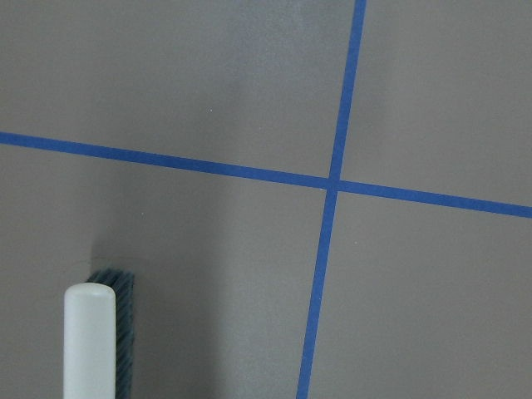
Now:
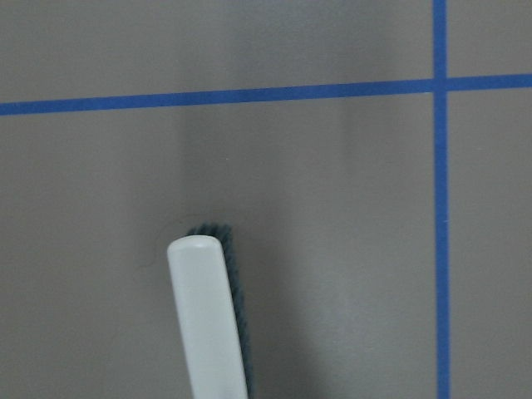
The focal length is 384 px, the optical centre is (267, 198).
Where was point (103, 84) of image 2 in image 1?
[38, 125]
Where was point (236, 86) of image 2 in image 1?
[161, 151]
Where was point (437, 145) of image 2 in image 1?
[323, 234]
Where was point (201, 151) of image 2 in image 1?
[119, 202]
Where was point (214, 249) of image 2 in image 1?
[108, 299]
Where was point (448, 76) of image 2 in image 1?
[341, 178]
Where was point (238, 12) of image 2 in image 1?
[174, 89]
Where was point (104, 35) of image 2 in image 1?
[47, 82]
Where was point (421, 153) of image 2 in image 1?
[308, 238]
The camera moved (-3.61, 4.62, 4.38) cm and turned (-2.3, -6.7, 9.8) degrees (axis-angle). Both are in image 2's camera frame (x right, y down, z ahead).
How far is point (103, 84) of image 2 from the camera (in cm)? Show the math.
Match in image 1: (38, 125)
Lens distortion: small
With the camera's turn undone = (38, 125) rotated by (2.3, 6.7, -9.8) degrees = (84, 148)
Parallax in y = 148 - 84 = 64 px
Pixels from centre = 148 - 198 = -50 px
Depth = (focal length * move down - pixels from centre * move ahead) / parallax = (384 * 4.62 - (-50) * 4.38) / 64 = (1774.08 - (-219)) / 64 = 1993.08 / 64 = 31.1 cm
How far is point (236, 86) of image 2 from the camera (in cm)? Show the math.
Match in image 1: (161, 151)
Lens distortion: small
With the camera's turn undone = (161, 151) rotated by (2.3, 6.7, -9.8) degrees = (200, 151)
Parallax in y = 151 - 86 = 65 px
Pixels from centre = 151 - 198 = -47 px
Depth = (focal length * move down - pixels from centre * move ahead) / parallax = (384 * 4.62 - (-47) * 4.38) / 65 = (1774.08 - (-205.86)) / 65 = 1979.94 / 65 = 30.5 cm
